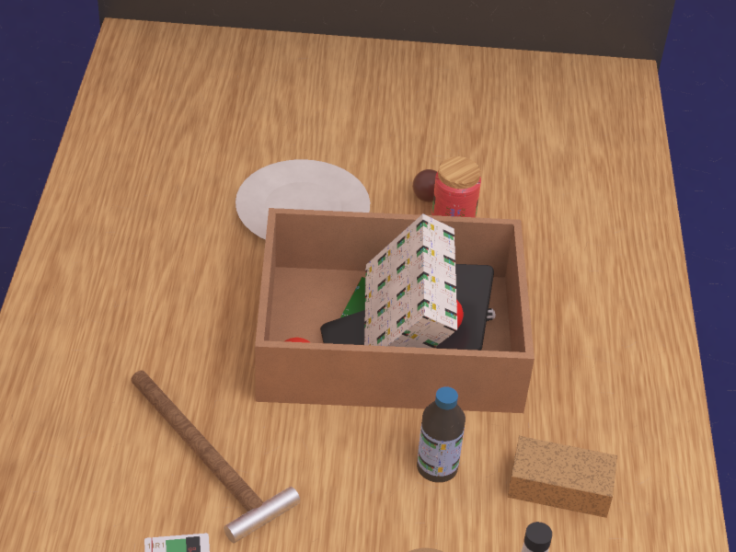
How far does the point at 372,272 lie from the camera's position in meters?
2.173

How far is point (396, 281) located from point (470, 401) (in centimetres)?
21.0

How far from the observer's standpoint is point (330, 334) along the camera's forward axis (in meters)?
2.161

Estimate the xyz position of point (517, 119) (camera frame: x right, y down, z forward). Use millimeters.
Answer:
(279, -292, 2606)

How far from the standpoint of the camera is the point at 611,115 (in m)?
2.629

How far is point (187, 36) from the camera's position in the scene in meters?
2.745

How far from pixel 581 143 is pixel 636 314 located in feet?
1.441

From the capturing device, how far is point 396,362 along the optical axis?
2.014m

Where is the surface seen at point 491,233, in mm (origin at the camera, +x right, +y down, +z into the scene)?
(197, -68, 2225)

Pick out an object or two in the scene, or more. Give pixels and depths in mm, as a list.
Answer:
- box [412, 288]: 2044 mm
- ball [424, 185]: 2384 mm

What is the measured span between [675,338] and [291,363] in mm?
631

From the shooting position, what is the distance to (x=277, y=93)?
2.626 meters

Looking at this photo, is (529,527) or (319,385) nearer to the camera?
(529,527)

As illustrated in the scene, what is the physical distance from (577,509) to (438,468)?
202mm

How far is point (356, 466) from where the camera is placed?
199.9 centimetres

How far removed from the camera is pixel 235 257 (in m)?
2.299

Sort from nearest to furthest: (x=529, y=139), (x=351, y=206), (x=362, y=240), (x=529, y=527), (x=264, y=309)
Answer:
(x=529, y=527) → (x=264, y=309) → (x=362, y=240) → (x=351, y=206) → (x=529, y=139)

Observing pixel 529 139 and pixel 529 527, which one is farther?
pixel 529 139
